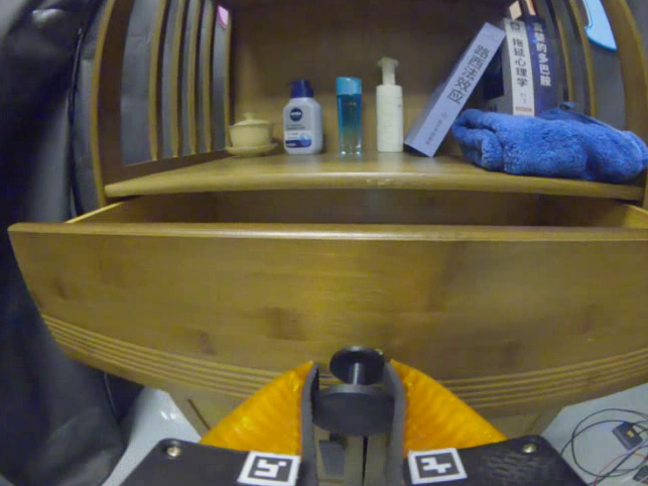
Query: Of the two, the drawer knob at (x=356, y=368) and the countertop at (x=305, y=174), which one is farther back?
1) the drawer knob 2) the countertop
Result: 2)
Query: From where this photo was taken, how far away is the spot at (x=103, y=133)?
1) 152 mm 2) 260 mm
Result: 2)
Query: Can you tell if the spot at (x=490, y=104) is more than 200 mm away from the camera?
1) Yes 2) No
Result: 1)
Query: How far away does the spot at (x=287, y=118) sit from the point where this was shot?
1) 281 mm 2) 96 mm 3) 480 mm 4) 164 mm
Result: 3)
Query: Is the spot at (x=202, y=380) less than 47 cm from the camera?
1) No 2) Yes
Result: 2)
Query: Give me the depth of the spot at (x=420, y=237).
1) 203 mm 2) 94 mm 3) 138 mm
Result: 3)
